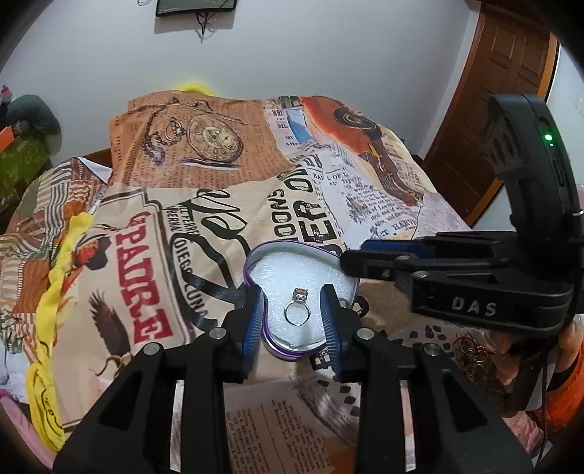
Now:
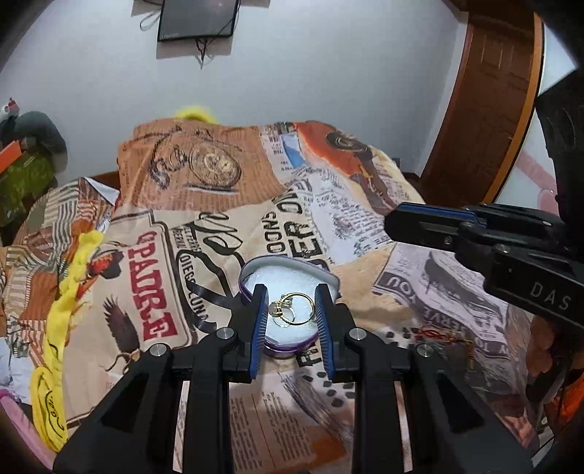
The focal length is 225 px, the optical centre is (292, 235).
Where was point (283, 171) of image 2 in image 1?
[289, 147]
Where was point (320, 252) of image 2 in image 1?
[334, 236]
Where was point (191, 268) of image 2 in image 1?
[187, 255]
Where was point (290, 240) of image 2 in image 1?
[301, 221]
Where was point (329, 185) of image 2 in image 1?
[340, 162]
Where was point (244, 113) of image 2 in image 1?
[245, 87]
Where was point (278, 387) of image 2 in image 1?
[290, 395]
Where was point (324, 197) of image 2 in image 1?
[335, 175]
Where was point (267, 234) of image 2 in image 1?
[275, 215]
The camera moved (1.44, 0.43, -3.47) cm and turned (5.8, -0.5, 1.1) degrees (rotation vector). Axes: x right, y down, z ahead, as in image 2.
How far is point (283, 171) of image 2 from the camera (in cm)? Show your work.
In image 1: (289, 147)
Lens distortion: small
Corrected for the turn = (289, 147) rotated by (-5.8, 0.5, -1.1) degrees = (290, 172)
Shift in x = 290 - 283 = 7 px, too small to triangulate
Depth by eye ≈ 57.0 cm
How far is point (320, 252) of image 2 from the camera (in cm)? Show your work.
In image 1: (334, 236)
Lens distortion: small
Corrected for the turn = (334, 236) rotated by (-5.8, 0.5, -1.1) degrees = (337, 258)
Shift in x = 337 - 320 = 17 px
Pixels from centre = 337 - 292 = 45 px
Depth = (focal length × move right - pixels from centre × move ahead) / shift = (225 × 1.44 - 45 × (-3.47)) / 17 = (324 - (-156.15)) / 17 = 480.15 / 17 = 28.2 cm
